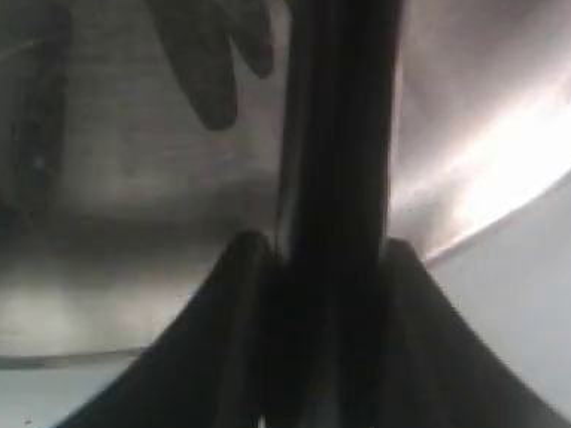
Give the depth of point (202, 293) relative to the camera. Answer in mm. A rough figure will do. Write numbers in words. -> One hundred seven millimetres
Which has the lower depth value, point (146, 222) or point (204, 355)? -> Point (204, 355)
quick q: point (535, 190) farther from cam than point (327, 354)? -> Yes
